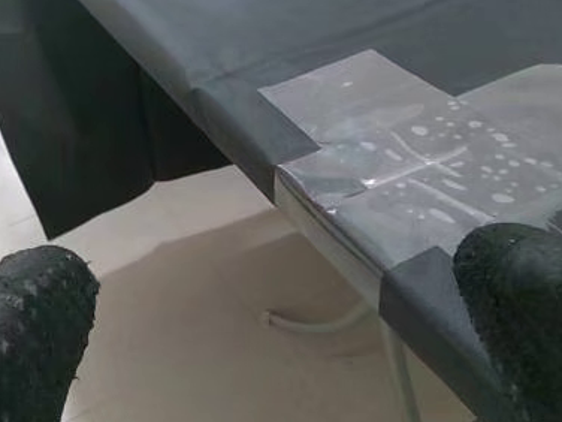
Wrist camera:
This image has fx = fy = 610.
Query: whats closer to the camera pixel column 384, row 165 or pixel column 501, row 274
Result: Pixel column 501, row 274
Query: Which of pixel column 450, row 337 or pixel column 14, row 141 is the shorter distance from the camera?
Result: Pixel column 450, row 337
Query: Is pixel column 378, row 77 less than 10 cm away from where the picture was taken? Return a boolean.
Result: False
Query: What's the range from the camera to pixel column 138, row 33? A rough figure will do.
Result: 30 cm
